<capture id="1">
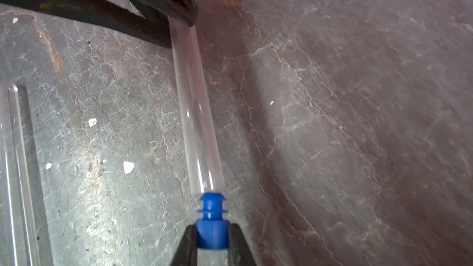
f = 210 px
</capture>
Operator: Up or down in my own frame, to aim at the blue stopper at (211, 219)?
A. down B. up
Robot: B.
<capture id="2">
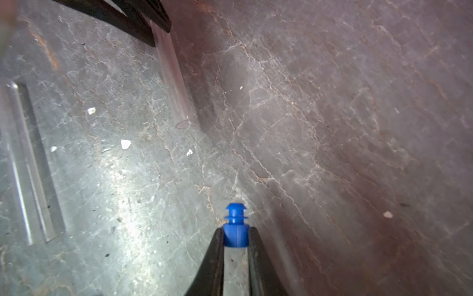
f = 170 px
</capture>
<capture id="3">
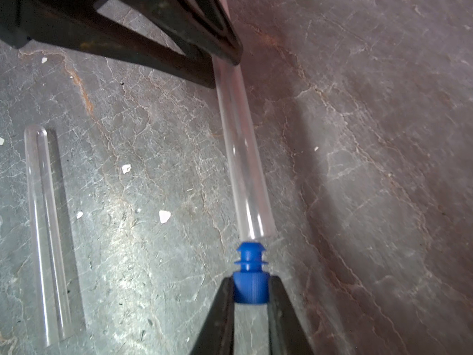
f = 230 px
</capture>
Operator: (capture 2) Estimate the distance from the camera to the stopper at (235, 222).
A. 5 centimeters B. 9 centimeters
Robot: B.
